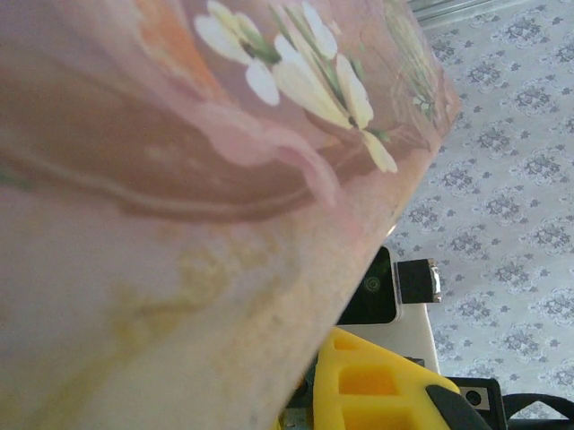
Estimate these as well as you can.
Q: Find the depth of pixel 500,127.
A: 0.599 meters
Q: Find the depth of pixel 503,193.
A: 0.598 meters
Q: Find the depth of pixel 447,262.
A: 0.628 meters
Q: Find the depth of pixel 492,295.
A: 0.603 meters
